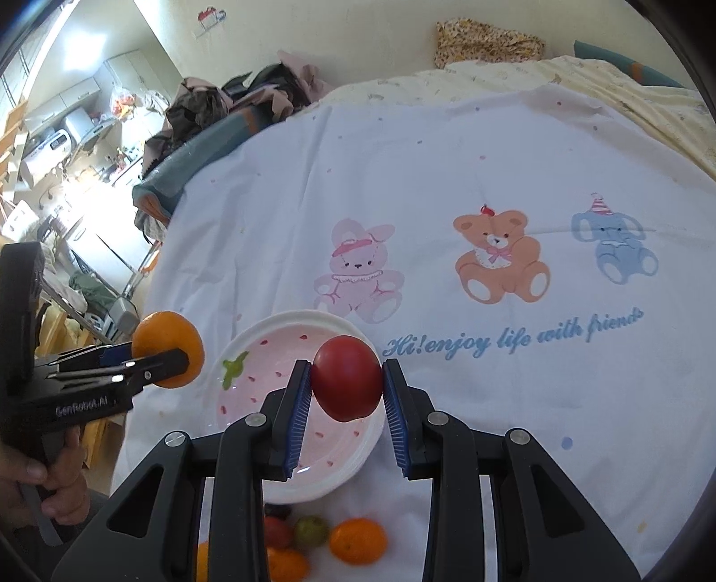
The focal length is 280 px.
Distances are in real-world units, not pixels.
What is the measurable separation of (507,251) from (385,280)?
0.14m

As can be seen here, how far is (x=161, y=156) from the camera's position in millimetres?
635

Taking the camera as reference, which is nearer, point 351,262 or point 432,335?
point 432,335

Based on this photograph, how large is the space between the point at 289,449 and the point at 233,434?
16mm

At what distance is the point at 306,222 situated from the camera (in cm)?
40.8

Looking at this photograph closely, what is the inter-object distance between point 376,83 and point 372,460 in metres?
0.97

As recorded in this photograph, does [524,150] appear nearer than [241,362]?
No

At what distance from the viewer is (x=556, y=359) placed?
0.598 ft

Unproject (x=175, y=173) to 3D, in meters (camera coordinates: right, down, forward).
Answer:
(-0.342, -0.248, 0.433)

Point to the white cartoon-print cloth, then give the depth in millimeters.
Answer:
[448,170], 369 millimeters

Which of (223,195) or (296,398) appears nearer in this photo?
(296,398)

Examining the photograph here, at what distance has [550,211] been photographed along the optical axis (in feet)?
0.86

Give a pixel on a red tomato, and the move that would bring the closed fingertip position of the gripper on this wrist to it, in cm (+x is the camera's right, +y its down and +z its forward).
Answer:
(348, 377), offset (-0.1, -0.5, -2.2)

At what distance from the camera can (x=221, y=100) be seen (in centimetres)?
61.1

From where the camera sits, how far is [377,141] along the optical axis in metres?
0.49

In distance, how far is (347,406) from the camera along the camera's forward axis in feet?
0.35

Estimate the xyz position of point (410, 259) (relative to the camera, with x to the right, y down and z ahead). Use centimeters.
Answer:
(7.2, -4.3, 30.7)

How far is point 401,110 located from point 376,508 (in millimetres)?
760

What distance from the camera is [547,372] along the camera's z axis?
18.1cm
